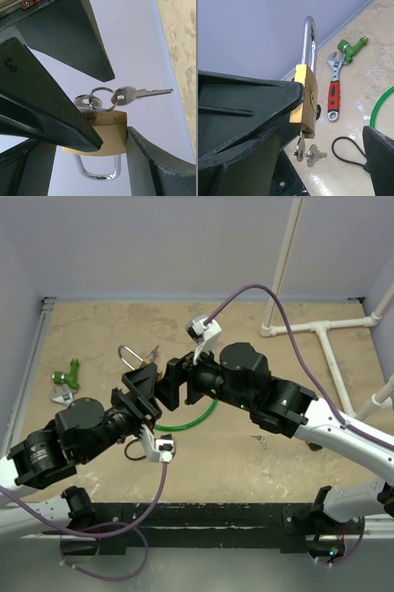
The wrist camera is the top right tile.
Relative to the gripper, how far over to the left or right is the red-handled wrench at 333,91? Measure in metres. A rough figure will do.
right 0.04 metres
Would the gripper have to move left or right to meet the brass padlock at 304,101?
left
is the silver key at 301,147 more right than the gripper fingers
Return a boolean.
false
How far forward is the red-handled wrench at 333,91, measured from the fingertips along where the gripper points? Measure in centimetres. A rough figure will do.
31 centimetres
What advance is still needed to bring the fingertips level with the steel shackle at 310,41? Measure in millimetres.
55 millimetres
